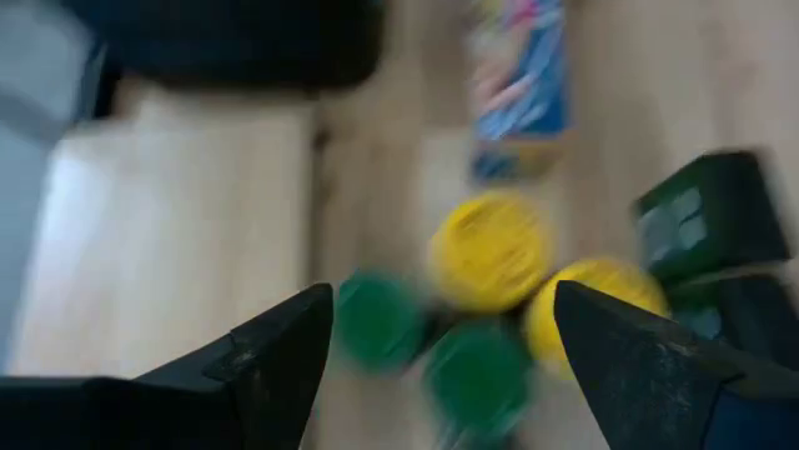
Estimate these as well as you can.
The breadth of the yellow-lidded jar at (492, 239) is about 5.8 centimeters.
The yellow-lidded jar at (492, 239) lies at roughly 19.3 centimeters from the camera.
